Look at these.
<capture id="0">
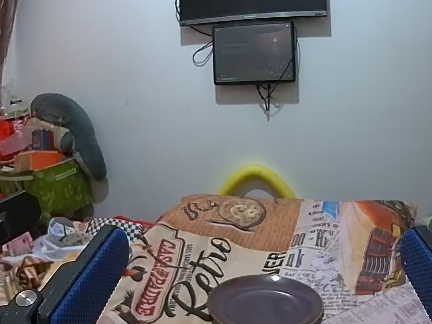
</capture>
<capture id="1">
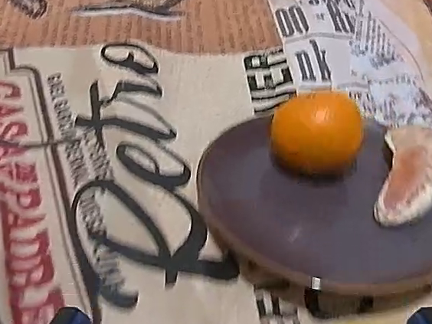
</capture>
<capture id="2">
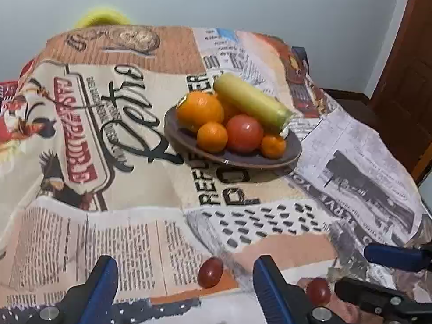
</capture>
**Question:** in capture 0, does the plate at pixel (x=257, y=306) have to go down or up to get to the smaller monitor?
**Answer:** Up

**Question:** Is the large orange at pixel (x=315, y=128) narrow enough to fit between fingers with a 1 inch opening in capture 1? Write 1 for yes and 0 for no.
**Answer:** 0

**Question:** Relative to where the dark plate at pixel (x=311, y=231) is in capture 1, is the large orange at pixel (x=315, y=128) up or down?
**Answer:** Up

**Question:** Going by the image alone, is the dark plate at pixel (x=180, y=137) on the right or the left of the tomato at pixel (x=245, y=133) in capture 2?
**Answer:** Left

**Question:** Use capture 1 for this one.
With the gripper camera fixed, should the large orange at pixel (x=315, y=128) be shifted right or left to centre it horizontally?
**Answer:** Left

